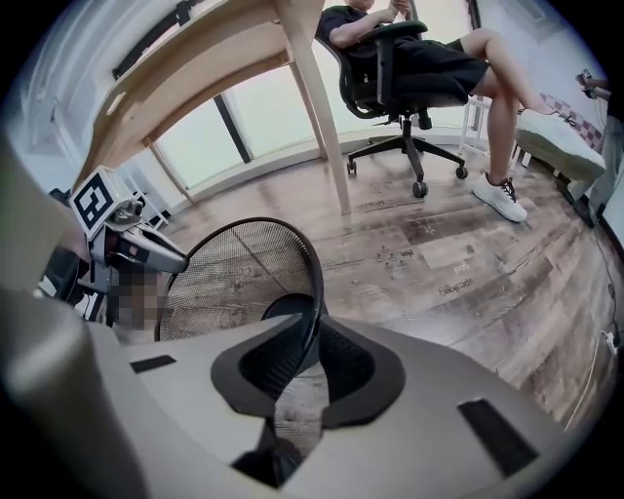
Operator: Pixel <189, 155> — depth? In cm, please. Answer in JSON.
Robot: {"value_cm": 104.8}
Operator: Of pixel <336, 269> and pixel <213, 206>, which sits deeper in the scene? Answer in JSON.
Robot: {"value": "pixel <213, 206>"}
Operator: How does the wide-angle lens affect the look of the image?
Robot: Strong fisheye distortion with dark corners.
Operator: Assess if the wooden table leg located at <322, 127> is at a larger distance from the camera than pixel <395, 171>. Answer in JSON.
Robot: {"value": false}
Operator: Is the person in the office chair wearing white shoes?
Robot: Yes, the person in the chair is wearing white shoes.
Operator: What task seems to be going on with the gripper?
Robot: The gripper seems to be grasping the rim of a black mesh bin, perhaps to move it.
